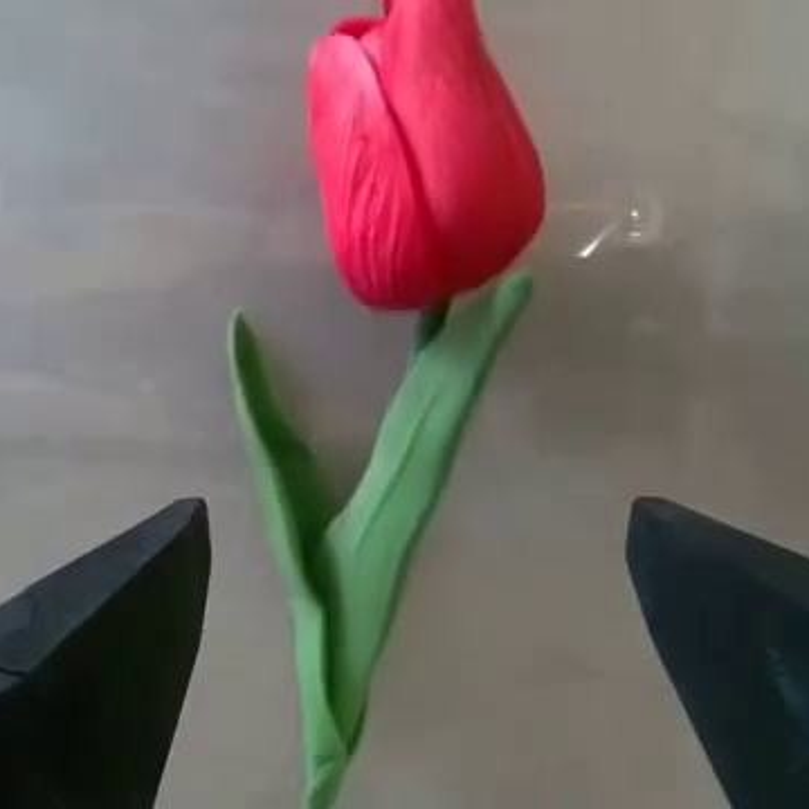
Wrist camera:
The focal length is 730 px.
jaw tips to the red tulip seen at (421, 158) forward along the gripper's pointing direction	8 millimeters.
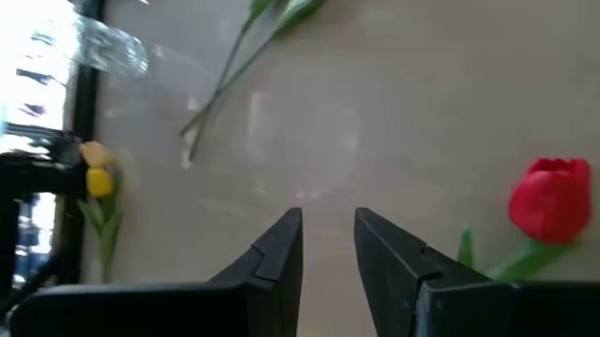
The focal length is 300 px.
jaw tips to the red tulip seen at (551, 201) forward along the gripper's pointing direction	49 millimeters.
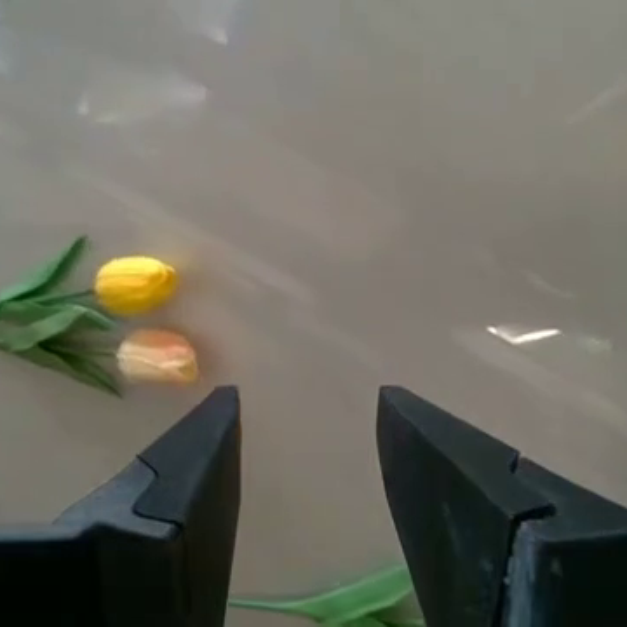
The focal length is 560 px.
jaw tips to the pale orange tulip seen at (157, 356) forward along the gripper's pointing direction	194 millimeters.
